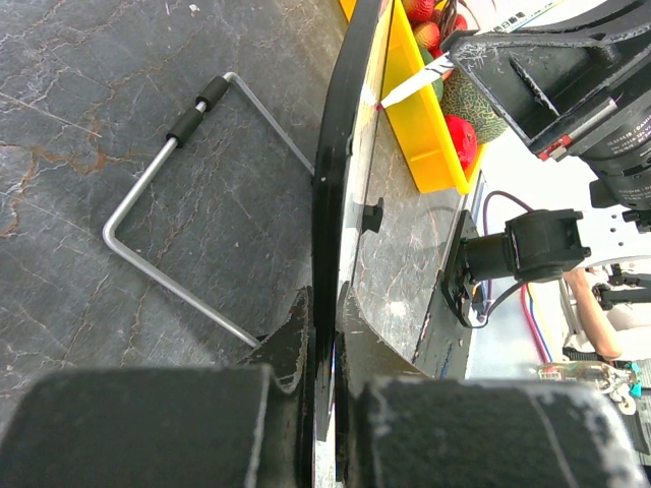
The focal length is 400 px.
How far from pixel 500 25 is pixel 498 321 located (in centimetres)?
56.7

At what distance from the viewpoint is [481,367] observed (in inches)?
22.29

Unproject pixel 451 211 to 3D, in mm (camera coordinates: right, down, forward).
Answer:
(179, -50, 599)

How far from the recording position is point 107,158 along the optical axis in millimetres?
190

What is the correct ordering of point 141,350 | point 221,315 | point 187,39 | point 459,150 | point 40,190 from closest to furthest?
point 40,190 < point 141,350 < point 221,315 < point 187,39 < point 459,150

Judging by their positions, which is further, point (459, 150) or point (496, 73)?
point (459, 150)

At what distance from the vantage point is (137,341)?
0.18 metres

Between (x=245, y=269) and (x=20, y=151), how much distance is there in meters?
0.12

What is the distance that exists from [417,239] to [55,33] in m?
0.38

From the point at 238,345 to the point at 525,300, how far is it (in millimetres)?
812

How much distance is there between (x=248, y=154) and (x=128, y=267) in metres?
0.12

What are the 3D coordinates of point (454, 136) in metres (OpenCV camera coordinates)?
(0.146, -0.129, 0.473)

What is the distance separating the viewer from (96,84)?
192 mm

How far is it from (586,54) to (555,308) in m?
1.04

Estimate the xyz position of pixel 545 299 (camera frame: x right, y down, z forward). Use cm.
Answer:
(55.7, 14.2, 103.1)

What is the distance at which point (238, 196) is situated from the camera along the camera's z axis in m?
0.26

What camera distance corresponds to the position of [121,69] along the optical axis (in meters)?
0.20

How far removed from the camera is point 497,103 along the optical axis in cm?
24.5

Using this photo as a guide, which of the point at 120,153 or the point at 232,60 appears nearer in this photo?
the point at 120,153

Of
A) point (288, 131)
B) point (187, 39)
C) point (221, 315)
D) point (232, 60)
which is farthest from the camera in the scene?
point (288, 131)

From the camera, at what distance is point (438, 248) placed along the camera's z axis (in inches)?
20.78

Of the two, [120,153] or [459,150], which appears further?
[459,150]

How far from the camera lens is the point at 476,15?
0.65 meters
